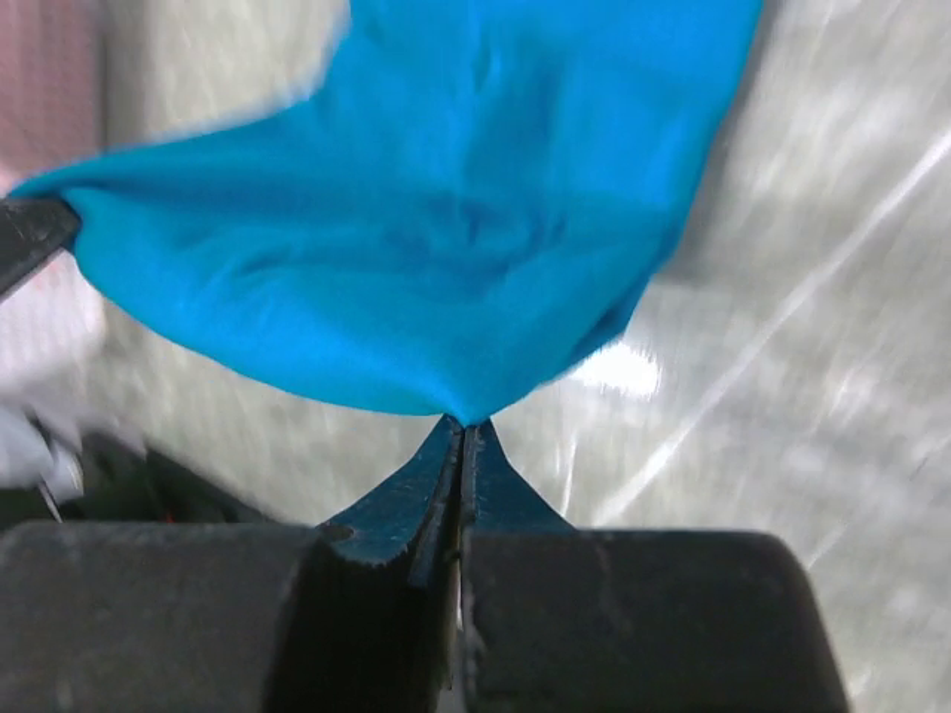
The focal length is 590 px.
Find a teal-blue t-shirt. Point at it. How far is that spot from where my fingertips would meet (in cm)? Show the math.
Where the fingertips would meet: pixel (466, 426), depth ≈ 14.9 cm
Teal-blue t-shirt: pixel (431, 223), depth ≈ 24.9 cm
Forward = object depth - fingertip depth = 24.9 - 14.9 = 10.0 cm
Right of the fingertips ≈ -1.8 cm
Down from the fingertips ≈ -7.4 cm
Distance = √(forward² + right² + down²) = √(10.0² + (-1.8)² + (-7.4)²) = 12.6 cm
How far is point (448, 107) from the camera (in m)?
0.266
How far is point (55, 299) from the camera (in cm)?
43.6
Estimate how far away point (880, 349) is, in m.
0.229
